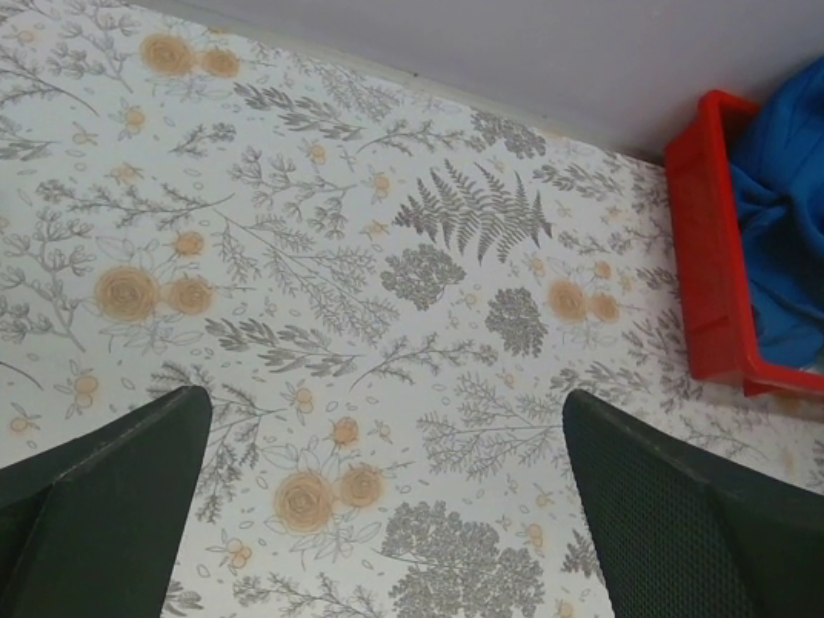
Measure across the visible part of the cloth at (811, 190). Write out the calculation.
Actual size ≈ 27.2 cm
Edges: (811, 65), (811, 363)
Size in pixels = 363 − 65 = 298 px
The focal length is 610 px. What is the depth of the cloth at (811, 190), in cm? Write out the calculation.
Distance = focal length × actual size ÷ size in pixels = 610 × 27.2 ÷ 298 = 55.7 cm
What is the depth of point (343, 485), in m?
0.41
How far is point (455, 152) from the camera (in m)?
0.54
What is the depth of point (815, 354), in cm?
57.1
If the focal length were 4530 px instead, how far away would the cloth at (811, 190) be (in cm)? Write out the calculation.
Distance = focal length × actual size ÷ size in pixels = 4530 × 27.2 ÷ 298 = 413.5 cm
